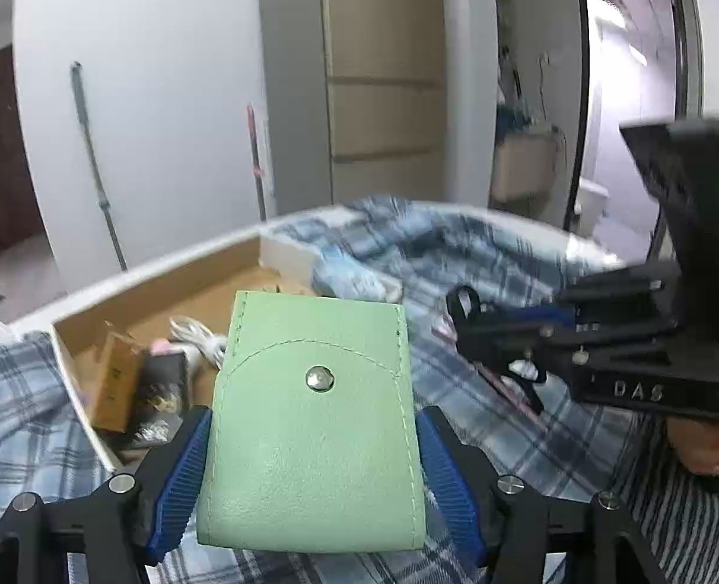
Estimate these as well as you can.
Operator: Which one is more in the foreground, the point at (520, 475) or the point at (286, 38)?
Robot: The point at (520, 475) sits closer.
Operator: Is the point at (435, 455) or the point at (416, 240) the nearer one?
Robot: The point at (435, 455) is closer to the camera.
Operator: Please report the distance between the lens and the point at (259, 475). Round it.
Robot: I'd say 10 cm.
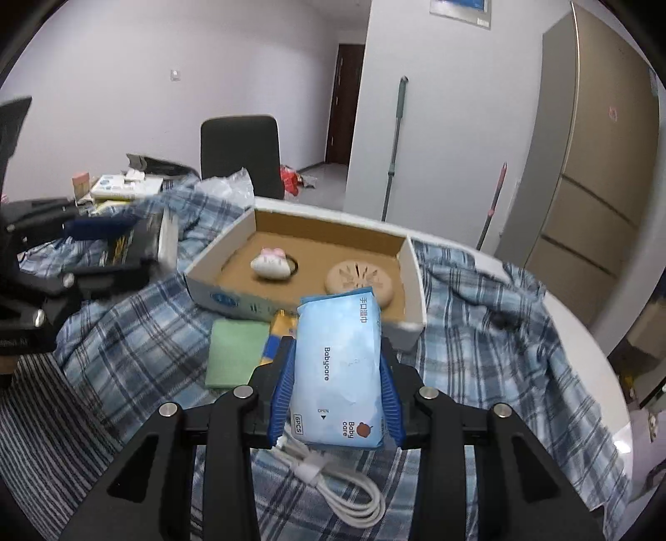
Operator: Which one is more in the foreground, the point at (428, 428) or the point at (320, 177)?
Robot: The point at (428, 428) sits closer.
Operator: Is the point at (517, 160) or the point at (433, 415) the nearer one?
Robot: The point at (433, 415) is closer to the camera.
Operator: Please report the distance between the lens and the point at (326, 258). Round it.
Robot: I'd say 36 cm.
